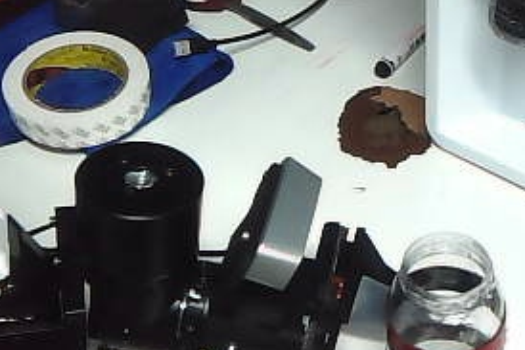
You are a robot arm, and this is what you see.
The tape roll at (66,129) width?

112 mm

